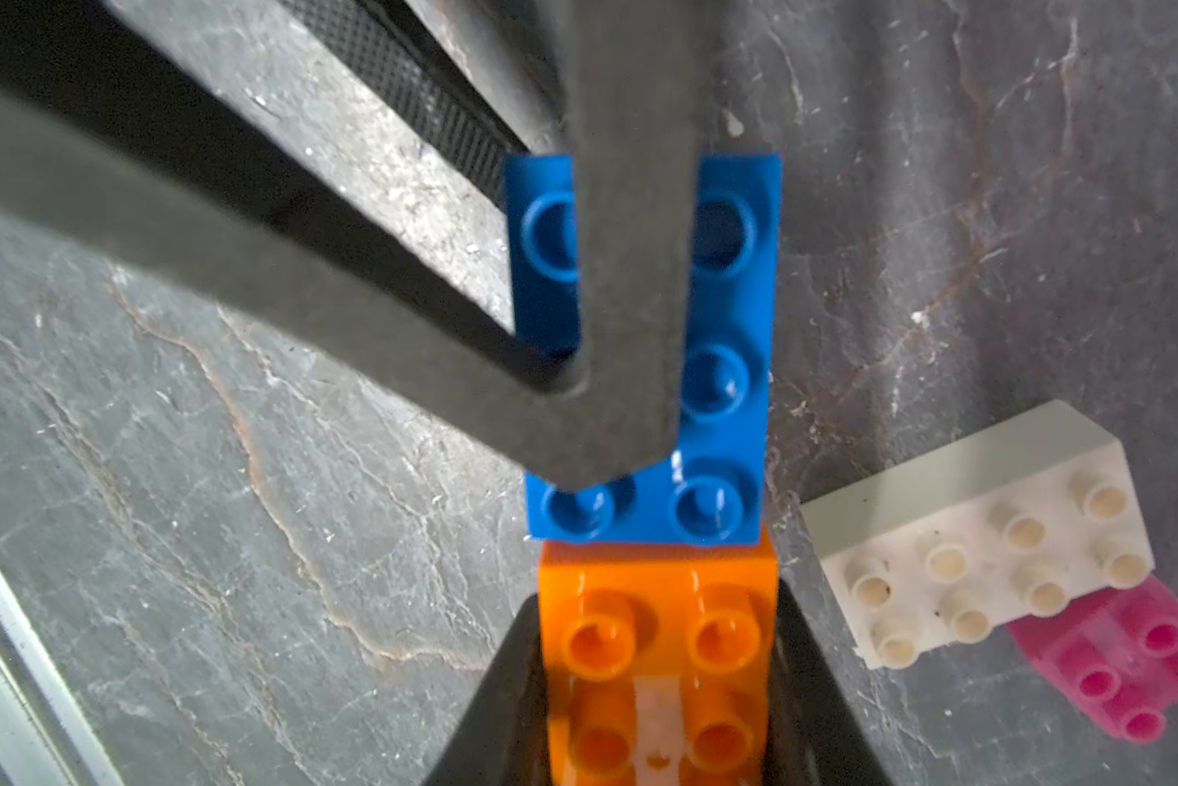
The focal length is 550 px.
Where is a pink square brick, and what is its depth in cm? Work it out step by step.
Position in the image: (1124, 649)
Endpoints: (1074, 703), (1175, 598)
Size in the image = √((1175 − 1074)² + (703 − 598)²) = 146 px
Real size ≈ 3.1 cm
Distance = focal length × real size / size in the image = 550 × 3.1 / 146 = 11.7 cm
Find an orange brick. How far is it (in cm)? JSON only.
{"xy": [659, 618], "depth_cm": 7.2}
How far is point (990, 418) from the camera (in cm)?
13.1
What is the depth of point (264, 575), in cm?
15.1
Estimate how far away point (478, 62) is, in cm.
11.3
